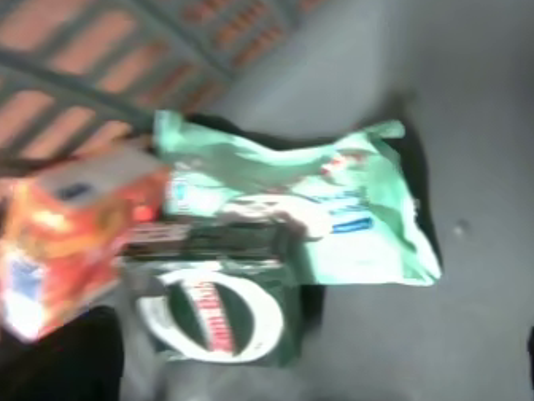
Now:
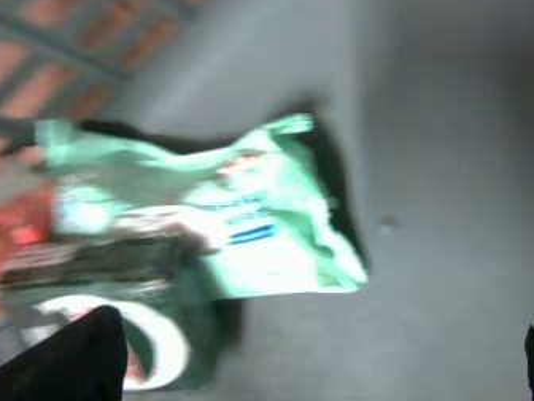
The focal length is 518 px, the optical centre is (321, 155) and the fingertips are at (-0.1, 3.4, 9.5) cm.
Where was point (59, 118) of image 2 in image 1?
[173, 110]
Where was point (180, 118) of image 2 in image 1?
[273, 118]
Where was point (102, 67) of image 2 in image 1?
[218, 67]
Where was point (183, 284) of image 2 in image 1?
[287, 266]
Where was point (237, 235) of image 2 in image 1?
[339, 226]
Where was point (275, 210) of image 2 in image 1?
[373, 206]
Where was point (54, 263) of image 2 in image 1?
[173, 239]
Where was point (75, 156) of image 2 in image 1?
[184, 145]
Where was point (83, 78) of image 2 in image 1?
[201, 76]
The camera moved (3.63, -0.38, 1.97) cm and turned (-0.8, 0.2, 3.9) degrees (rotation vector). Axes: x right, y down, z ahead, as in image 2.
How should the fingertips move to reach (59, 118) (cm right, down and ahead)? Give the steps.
In image 1: (173, 110)
Lens distortion: small
Corrected for the turn = (173, 110) rotated by (0.8, -0.2, -3.9) degrees = (168, 113)
Parallax in x = 168 − 59 = 109 px
Pixels from centre = 168 − 321 = -153 px
Depth = (focal length × move right − pixels from centre × move ahead) ÷ parallax = (518 × 3.63 − (-153) × 1.97) ÷ 109 = (1880.34 − (-301.41)) ÷ 109 = 2181.75 ÷ 109 = 20.0 cm
Right of the camera = (x − centre x) × depth ÷ focal length = (59 − 321) × 20.0 ÷ 518 = -10.1 cm
Down from the camera = (y − centre y) × depth ÷ focal length = (118 − 155) × 20.0 ÷ 518 = -1.4 cm
From the fingertips = (right, down, depth) − fingertips = (-10.1, -1.4, 20.0) − (-0.1, 3.4, 9.5) = (-10.0, -4.8, 10.5) cm
Between the fingers? no
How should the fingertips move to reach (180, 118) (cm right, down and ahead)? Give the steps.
In image 1: (273, 118)
Lens distortion: small
Corrected for the turn = (273, 118) rotated by (0.8, -0.2, -3.9) degrees = (268, 114)
Parallax in x = 268 − 180 = 88 px
Pixels from centre = 268 − 321 = -53 px
Depth = (focal length × move right − pixels from centre × move ahead) ÷ parallax = (518 × 3.63 − (-53) × 1.97) ÷ 88 = (1880.34 − (-104.41)) ÷ 88 = 1984.75 ÷ 88 = 22.6 cm
Right of the camera = (x − centre x) × depth ÷ focal length = (180 − 321) × 22.6 ÷ 518 = -6.2 cm
Down from the camera = (y − centre y) × depth ÷ focal length = (118 − 155) × 22.6 ÷ 518 = -1.6 cm
From the fingertips = (right, down, depth) − fingertips = (-6.2, -1.6, 22.6) − (-0.1, 3.4, 9.5) = (-6.1, -5.0, 13.1) cm
Between the fingers? no
